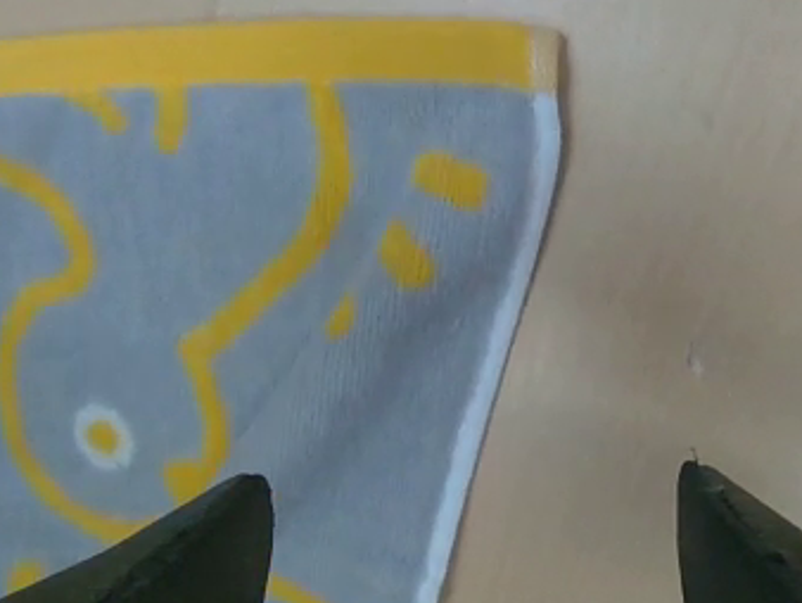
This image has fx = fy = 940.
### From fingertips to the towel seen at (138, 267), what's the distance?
135 mm

